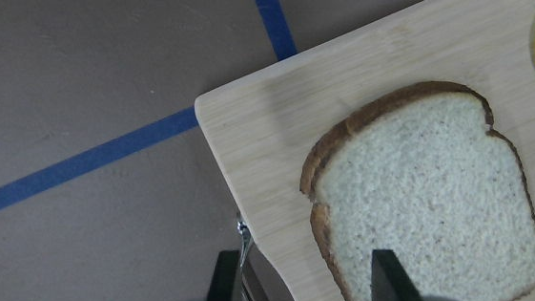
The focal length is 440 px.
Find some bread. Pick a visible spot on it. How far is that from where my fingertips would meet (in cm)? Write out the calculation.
Where the fingertips would meet: at (306, 277), depth ≈ 16.0 cm
Bread: at (414, 177), depth ≈ 20.6 cm
Ahead = object depth - fingertip depth = 20.6 - 16.0 = 4.6 cm
Right of the fingertips ≈ 5.4 cm
Down from the fingertips ≈ -2.9 cm
Distance = sqrt(ahead^2 + right^2 + down^2) = sqrt(4.6^2 + 5.4^2 + (-2.9)^2) = 7.7 cm
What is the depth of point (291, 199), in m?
0.21
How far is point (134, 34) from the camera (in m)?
0.19
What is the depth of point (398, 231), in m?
0.21
